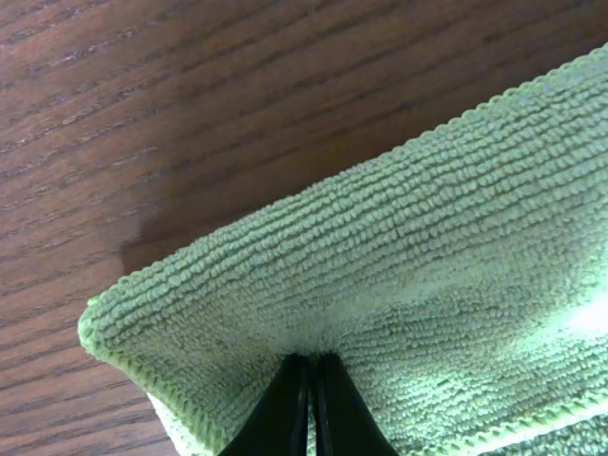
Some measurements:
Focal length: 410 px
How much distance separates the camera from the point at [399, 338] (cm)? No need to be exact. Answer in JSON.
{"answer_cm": 9}
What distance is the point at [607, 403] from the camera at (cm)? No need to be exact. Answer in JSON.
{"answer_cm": 9}
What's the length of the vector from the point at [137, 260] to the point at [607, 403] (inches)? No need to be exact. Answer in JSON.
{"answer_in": 4}
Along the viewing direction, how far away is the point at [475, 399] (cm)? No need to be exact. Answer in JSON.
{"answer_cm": 9}
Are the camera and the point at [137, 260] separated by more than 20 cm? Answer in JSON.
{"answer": false}
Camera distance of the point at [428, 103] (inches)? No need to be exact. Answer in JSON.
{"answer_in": 3}
